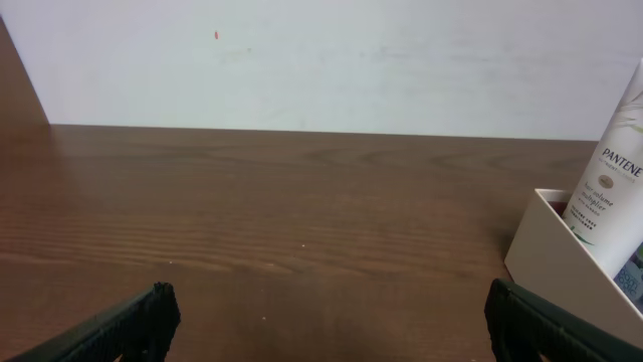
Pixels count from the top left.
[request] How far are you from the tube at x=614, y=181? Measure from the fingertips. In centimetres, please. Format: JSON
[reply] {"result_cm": 24.5}
